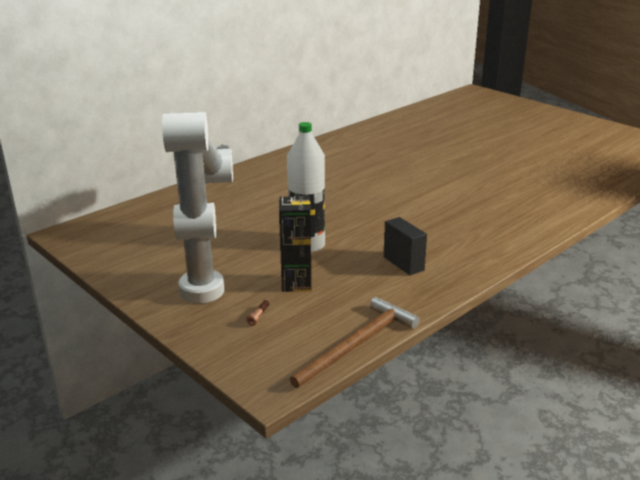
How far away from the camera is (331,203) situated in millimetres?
2054

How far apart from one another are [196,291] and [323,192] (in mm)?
389

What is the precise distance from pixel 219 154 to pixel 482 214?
0.758 metres

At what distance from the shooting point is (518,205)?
2.035 metres

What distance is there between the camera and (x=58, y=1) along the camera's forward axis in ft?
5.760

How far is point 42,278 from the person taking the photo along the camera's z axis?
6.509 feet

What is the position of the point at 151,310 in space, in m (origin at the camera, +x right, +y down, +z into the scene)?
(-0.360, 0.151, 1.603)

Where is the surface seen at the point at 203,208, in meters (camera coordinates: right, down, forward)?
(-0.240, -0.065, 1.541)

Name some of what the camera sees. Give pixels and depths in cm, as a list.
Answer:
- bottle (309, 179): 172.6 cm

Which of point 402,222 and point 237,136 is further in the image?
point 237,136

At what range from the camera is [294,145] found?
1.720 meters

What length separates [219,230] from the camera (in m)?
1.920

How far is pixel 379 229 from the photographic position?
1.919 metres

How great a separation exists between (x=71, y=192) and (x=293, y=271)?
2.284ft

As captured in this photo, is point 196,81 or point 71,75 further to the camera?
point 196,81

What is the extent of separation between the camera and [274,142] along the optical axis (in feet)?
7.822

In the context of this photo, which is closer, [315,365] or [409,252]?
[315,365]

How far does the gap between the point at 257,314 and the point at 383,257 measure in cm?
38.6
